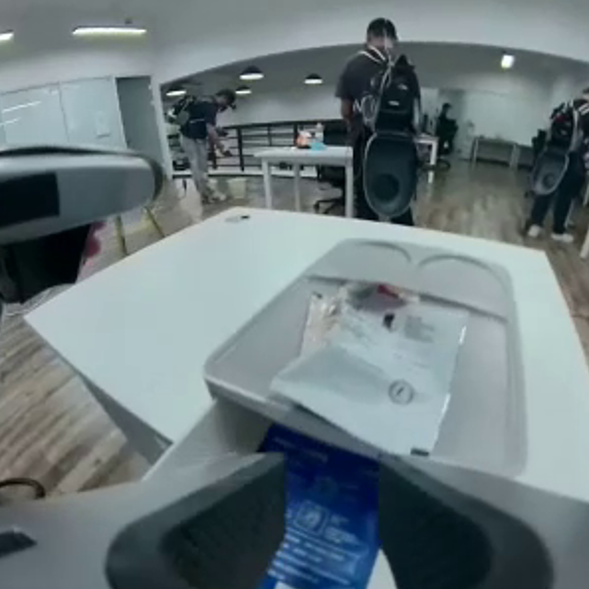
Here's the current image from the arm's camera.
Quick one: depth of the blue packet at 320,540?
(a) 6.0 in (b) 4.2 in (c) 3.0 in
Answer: a
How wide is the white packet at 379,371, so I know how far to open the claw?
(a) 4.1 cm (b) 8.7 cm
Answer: b
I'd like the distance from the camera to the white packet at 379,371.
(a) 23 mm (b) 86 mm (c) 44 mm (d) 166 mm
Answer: d
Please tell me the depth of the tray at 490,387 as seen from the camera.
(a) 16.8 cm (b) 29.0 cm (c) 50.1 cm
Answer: a
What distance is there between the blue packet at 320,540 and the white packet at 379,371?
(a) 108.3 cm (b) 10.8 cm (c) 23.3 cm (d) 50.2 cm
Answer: b
